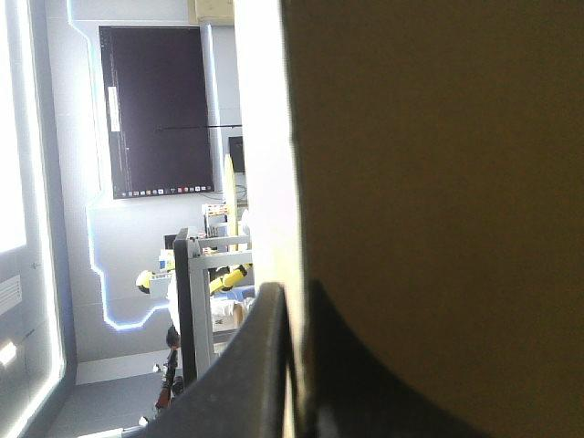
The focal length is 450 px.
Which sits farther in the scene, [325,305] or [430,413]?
[325,305]

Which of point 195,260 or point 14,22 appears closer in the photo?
point 195,260

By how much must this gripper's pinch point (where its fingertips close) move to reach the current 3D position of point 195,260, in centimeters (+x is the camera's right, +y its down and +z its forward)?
(-39.5, 24.0, 179.4)

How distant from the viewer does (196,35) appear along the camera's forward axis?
4995mm

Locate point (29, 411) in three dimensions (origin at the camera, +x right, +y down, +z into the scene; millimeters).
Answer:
(-2364, 1964, 4160)

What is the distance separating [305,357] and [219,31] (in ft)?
17.48

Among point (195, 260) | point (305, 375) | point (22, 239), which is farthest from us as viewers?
point (22, 239)

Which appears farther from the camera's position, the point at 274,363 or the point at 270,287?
the point at 270,287

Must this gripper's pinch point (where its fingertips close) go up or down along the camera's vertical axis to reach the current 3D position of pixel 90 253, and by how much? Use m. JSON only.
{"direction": "down", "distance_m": 0.584}

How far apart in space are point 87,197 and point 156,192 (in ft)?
2.33

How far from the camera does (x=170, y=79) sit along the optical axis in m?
4.96

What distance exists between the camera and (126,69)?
4853 mm

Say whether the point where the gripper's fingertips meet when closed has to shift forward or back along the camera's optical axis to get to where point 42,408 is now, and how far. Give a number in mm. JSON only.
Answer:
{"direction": "forward", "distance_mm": 4143}

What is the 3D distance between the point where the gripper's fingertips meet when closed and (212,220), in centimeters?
491.3

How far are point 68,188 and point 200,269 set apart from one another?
352.7 cm

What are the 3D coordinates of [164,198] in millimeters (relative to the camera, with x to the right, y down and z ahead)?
(-1391, 22, 5077)

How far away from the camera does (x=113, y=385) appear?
4770mm

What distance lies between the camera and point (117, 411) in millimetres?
4330

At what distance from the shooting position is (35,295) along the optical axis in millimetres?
4397

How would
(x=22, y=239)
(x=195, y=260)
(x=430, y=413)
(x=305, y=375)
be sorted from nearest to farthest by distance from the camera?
(x=430, y=413) < (x=305, y=375) < (x=195, y=260) < (x=22, y=239)

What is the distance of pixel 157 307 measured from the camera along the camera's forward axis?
5.15m

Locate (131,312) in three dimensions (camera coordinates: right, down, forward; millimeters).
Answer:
(-1753, 1301, 5084)

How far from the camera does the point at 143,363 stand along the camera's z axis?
4.98 m

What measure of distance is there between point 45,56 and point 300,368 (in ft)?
17.63

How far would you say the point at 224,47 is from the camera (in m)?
5.06

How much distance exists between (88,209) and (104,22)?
1.98m

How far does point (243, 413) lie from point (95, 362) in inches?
225.02
